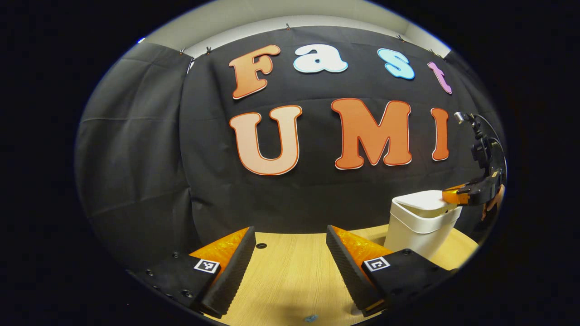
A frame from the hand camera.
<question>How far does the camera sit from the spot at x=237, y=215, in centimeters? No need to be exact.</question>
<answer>about 63 centimeters</answer>
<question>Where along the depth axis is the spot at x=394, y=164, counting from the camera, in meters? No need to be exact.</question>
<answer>about 0.47 meters</answer>
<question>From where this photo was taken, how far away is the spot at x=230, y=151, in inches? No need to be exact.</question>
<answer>about 24 inches</answer>
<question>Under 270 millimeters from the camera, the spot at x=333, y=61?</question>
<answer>nope</answer>
